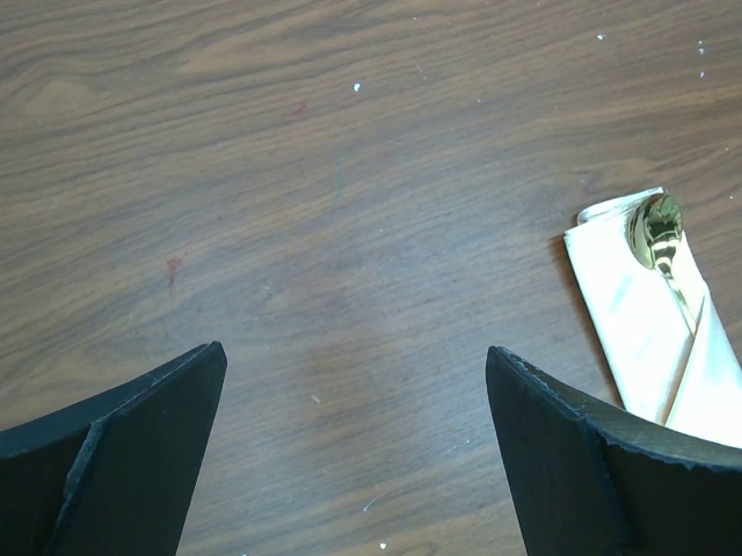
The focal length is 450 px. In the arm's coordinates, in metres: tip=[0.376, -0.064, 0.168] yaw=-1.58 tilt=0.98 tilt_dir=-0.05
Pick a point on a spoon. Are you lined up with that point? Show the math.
Spoon: pixel (655, 225)
Spot straight below the gripper: (349, 349)
Gap right in the image ≈ 0.198 m
Gap up in the image ≈ 0.081 m
Image right, in the arm's axes = (cos(yaw), sin(yaw)) = (cos(-1.58), sin(-1.58)) = (-0.009, -1.000)
Image up, in the arm's axes = (-sin(yaw), cos(yaw)) = (1.000, -0.009)
Move = gap right * image right + gap up * image up = 0.198 * (-0.009, -1.000) + 0.081 * (1.000, -0.009) = (0.079, -0.199) m
Goal = tip + move = (0.376, -0.064) + (0.079, -0.199) = (0.455, -0.263) m
Distance to move = sqrt(0.079^2 + (-0.199)^2) = 0.214 m
Lined up (within 0.02 m)? 0.214 >= 0.02, so no
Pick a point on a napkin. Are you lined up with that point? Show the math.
Napkin: pixel (678, 381)
Spot straight below the gripper: (349, 349)
Gap right in the image ≈ 0.225 m
Gap up in the image ≈ -0.022 m
Image right, in the arm's axes = (cos(yaw), sin(yaw)) = (cos(-1.58), sin(-1.58)) = (-0.009, -1.000)
Image up, in the arm's axes = (-sin(yaw), cos(yaw)) = (1.000, -0.009)
Move = gap right * image right + gap up * image up = 0.225 * (-0.009, -1.000) + (-0.022) * (1.000, -0.009) = (-0.024, -0.225) m
Goal = tip + move = (0.376, -0.064) + (-0.024, -0.225) = (0.352, -0.289) m
Distance to move = sqrt((-0.024)^2 + (-0.225)^2) = 0.226 m
Lined up (within 0.02 m)? 0.226 >= 0.02, so no
